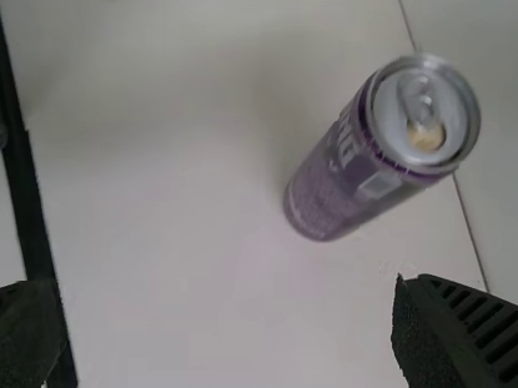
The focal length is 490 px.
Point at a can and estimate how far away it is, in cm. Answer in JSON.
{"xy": [341, 186], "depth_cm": 25.3}
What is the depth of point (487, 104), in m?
0.396
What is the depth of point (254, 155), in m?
0.355
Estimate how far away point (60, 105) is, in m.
0.335
